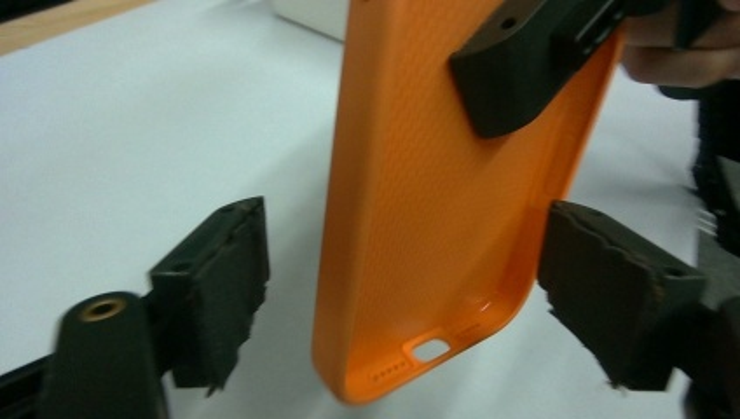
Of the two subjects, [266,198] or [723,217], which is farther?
[723,217]

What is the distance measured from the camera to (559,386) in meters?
0.177

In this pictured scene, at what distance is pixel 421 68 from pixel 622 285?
0.056m

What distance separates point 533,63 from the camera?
0.071 m

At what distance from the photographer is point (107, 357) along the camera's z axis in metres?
0.052

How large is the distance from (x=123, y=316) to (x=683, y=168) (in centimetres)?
36.8

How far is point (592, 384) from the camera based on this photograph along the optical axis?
0.179 metres

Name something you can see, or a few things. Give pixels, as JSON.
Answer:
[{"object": "case", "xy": [419, 201]}]

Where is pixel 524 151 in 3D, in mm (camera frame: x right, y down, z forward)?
(45, -17, 108)

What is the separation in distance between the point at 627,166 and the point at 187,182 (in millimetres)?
311

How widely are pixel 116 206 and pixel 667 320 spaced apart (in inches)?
9.79

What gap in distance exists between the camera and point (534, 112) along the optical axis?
7.7cm

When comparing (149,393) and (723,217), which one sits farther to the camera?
(723,217)

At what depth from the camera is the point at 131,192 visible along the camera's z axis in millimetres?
223

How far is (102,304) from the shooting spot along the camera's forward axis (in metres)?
0.064

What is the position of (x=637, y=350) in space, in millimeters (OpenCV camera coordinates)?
(49, 25, 68)

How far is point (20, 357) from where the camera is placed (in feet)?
0.534

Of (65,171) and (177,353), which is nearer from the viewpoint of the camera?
(177,353)
